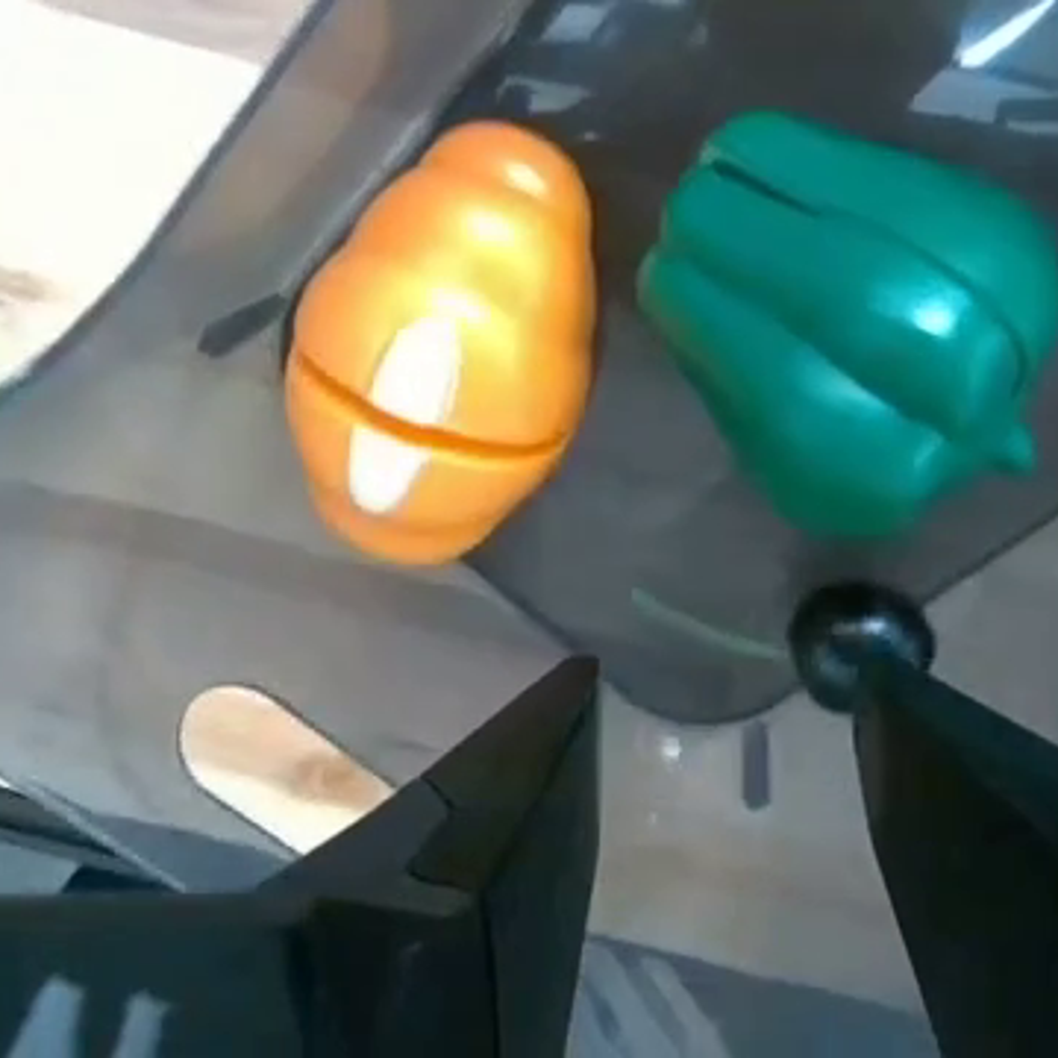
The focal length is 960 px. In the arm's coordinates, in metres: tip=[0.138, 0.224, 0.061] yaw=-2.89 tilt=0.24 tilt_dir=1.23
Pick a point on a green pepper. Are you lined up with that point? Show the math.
Green pepper: pixel (850, 277)
Where the gripper would land: (767, 425)
Offset right in the picture ≈ 0.008 m
Offset up in the picture ≈ 0.039 m
Picture right, in the arm's axes = (cos(yaw), sin(yaw)) = (cos(-2.89), sin(-2.89)) = (-0.969, -0.249)
Picture up, in the arm's axes = (-sin(yaw), cos(yaw)) = (0.249, -0.969)
Move = offset right · picture right + offset up · picture up = 0.008 · (-0.969, -0.249) + 0.039 · (0.249, -0.969) = (0.002, -0.040) m
Goal = tip + move = (0.138, 0.224) + (0.002, -0.040) = (0.140, 0.184) m
Distance to move = √(0.002² + (-0.040)²) = 0.040 m
Lined up (within 0.02 m)? 0.040 ≥ 0.02, so no
